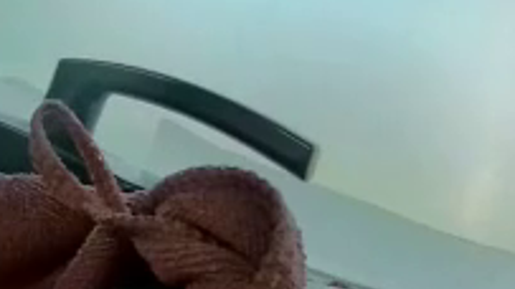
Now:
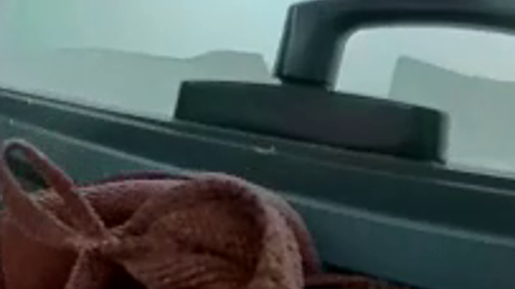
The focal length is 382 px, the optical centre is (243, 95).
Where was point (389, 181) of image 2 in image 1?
hidden
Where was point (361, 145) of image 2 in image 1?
hidden
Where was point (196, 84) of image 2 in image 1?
out of view
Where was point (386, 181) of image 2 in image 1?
hidden
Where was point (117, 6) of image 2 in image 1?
out of view
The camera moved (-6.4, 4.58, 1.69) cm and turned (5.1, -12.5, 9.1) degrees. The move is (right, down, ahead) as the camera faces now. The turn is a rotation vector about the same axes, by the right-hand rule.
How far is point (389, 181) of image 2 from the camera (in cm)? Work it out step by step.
In image 1: hidden, so can't triangulate
Estimated depth ≈ 11.0 cm
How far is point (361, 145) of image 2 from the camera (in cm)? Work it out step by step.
In image 1: hidden, so can't triangulate
Estimated depth ≈ 13.3 cm
